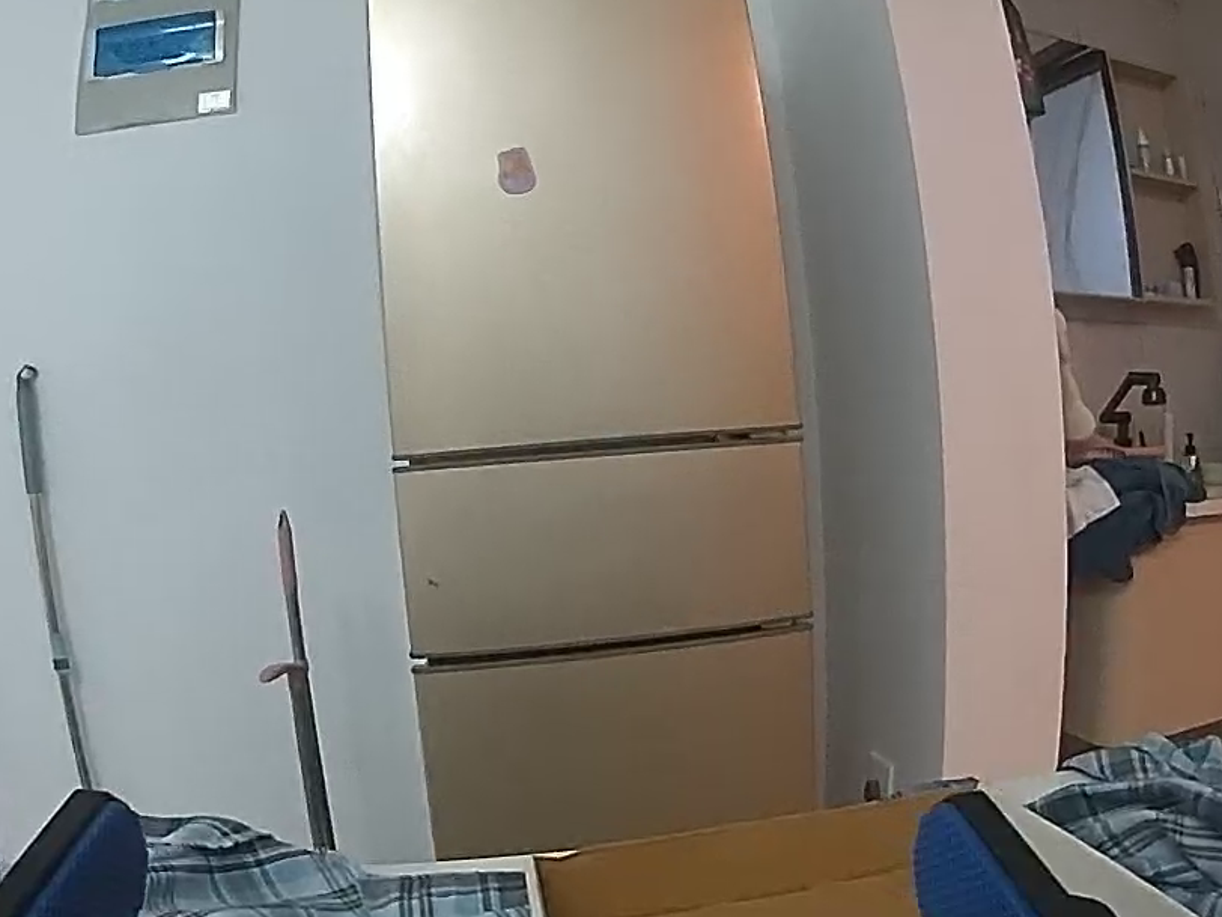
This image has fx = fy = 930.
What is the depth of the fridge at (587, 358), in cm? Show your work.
Physical size ≈ 51.1 cm
Opposite edges: (389, 374), (791, 342)
Size in the image = √((791 - 389)² + (374 - 342)²) = 403 px
Depth = focal length · physical size / size in the image = 930 · 51.1 / 403 = 117.9 cm
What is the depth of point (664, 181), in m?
1.115
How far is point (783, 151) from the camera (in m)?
1.675
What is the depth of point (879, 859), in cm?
42.1
